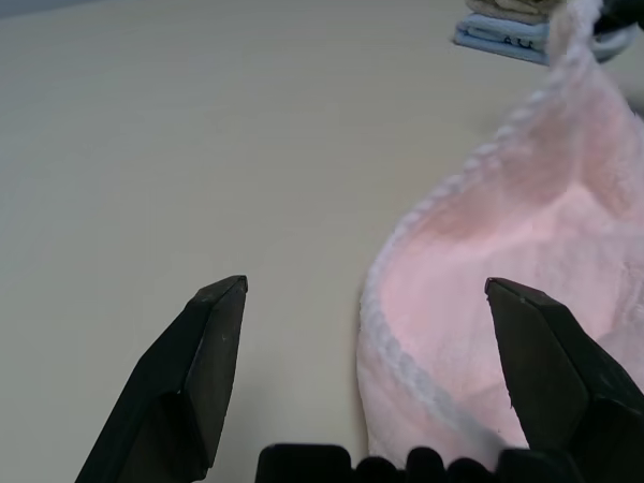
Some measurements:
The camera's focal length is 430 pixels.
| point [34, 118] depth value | 16.5 inches |
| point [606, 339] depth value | 7.4 inches |
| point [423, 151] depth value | 12.8 inches |
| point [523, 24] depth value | 18.4 inches |
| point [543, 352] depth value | 3.5 inches |
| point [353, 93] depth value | 16.4 inches |
